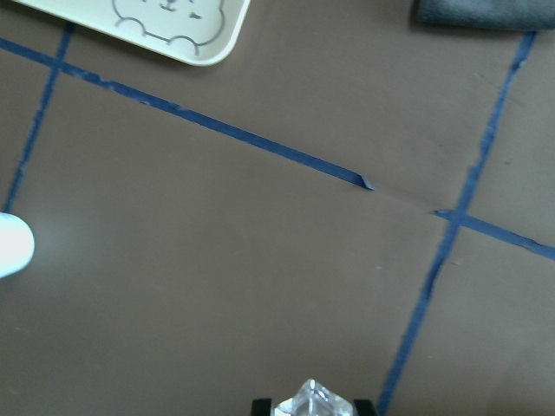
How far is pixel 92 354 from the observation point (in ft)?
1.254

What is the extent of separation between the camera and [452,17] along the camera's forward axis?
0.326 meters

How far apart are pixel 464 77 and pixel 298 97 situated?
141 mm

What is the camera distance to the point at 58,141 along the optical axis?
1.270 ft

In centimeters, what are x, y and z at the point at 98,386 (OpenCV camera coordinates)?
(-17.2, 17.2, 38.1)

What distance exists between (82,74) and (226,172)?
17.1 cm

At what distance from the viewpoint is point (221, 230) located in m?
0.366

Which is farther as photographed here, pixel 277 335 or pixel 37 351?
pixel 37 351

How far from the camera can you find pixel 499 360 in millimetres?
334

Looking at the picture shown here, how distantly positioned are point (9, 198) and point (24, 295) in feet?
0.317

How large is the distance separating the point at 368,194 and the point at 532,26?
0.187 m

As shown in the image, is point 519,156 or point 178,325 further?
point 178,325

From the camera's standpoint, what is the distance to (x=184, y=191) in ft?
1.216

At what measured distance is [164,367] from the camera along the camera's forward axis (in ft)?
1.223

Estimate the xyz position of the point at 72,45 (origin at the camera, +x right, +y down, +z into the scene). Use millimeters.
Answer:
(-199, -156, 385)

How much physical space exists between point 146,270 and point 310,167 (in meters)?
0.180

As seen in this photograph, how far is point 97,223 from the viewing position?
38.2 centimetres

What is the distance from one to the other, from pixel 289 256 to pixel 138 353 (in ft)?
0.558

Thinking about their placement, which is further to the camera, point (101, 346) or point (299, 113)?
point (101, 346)

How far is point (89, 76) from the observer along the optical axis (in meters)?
0.383

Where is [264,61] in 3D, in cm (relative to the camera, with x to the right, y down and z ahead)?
(-1.2, -13.0, 36.1)
